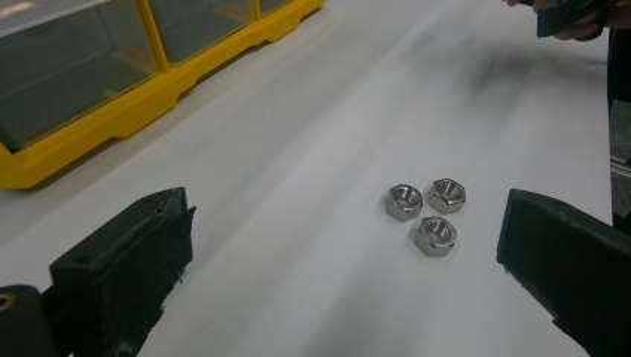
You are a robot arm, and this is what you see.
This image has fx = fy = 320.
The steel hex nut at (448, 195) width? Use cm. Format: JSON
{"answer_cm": 2.3}
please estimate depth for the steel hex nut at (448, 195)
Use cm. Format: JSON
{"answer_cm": 22.1}
